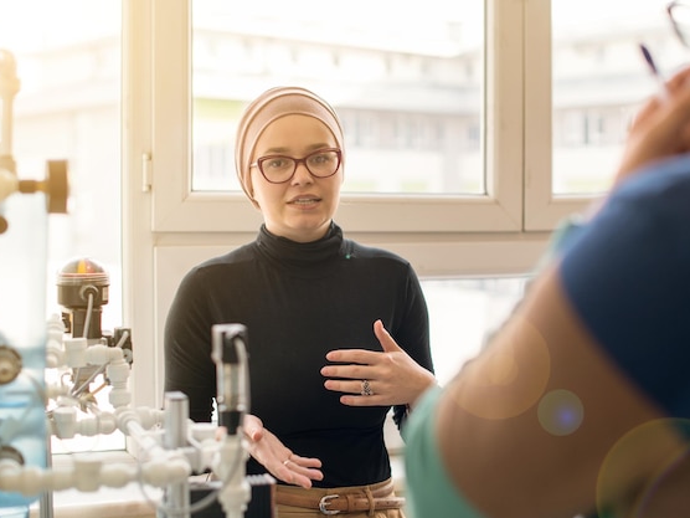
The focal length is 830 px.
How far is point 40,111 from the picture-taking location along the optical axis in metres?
2.05

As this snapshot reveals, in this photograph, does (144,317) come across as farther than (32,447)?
Yes

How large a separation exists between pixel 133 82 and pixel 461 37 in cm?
99

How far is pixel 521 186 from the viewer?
8.20 feet

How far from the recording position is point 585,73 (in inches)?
103

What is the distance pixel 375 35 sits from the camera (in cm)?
236

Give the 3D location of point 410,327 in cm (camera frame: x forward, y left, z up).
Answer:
(184, -14, -15)

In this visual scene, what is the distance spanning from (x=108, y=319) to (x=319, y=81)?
33.6 inches

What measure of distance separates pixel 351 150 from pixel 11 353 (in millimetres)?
1589

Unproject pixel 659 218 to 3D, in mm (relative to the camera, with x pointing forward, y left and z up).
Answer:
(476, -181, 24)

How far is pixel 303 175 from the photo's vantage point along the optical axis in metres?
1.73

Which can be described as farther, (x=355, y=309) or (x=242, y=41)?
(x=242, y=41)

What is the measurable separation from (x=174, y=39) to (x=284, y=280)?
2.32 feet

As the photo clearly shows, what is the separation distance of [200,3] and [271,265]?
0.77 m

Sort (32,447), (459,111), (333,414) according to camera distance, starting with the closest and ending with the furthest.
(32,447) < (333,414) < (459,111)

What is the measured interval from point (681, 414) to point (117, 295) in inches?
70.5

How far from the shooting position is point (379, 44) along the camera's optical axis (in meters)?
2.37

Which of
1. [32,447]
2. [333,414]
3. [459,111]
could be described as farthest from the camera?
[459,111]

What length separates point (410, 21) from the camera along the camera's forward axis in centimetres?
241

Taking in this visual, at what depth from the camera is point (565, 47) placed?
2.58 m

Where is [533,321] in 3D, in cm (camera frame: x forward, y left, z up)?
(50, -11, -4)

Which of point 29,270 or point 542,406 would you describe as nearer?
point 542,406

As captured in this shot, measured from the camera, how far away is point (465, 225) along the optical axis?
2.41m
